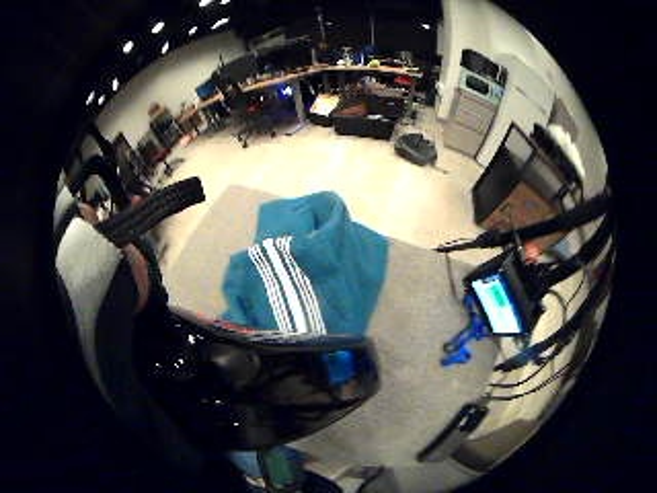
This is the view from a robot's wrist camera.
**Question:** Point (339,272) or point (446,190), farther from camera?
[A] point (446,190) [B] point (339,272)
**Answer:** [A] point (446,190)

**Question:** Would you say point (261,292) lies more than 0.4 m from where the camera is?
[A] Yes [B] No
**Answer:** [B] No

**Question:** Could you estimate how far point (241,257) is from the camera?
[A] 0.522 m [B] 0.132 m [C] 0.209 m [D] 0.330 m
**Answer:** [C] 0.209 m

